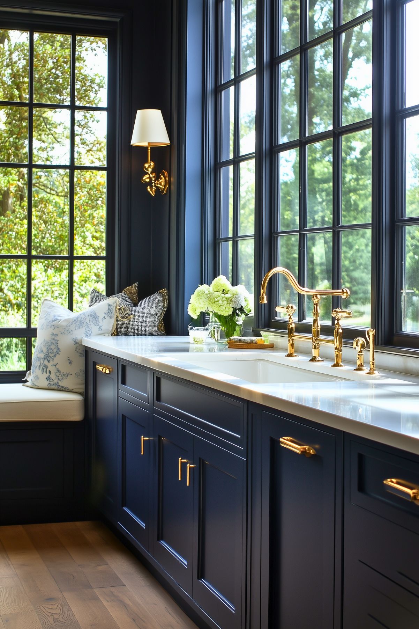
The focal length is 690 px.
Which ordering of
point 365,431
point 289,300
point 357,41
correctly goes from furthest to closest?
1. point 289,300
2. point 357,41
3. point 365,431

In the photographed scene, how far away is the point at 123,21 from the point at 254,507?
133 inches

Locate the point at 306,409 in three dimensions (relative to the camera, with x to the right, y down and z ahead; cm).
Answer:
(22, 22, 160)

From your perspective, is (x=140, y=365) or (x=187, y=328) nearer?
(x=140, y=365)

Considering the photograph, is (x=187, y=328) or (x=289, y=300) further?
(x=187, y=328)

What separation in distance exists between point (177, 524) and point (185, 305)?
1666 mm

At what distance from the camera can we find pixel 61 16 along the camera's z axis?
420 centimetres

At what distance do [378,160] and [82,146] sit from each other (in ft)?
7.89

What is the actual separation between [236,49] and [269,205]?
0.98 metres

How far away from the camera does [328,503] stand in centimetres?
157

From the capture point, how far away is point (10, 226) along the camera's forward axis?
423 centimetres

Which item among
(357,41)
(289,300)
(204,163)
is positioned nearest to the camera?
(357,41)

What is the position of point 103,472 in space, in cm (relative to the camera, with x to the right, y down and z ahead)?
(-53, 79, 348)

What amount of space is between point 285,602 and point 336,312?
1015mm

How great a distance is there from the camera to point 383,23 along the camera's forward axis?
2.44 meters

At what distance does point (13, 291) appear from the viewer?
4.24m

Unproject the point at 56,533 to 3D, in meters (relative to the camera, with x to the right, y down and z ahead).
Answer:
(-0.76, 1.09, 3.46)

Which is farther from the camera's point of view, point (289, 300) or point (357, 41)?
point (289, 300)

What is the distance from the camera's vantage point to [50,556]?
313cm

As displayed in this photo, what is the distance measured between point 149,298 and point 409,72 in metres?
2.11

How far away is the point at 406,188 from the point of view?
2408 mm

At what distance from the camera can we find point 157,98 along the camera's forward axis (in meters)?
4.30

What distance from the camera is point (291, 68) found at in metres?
3.17
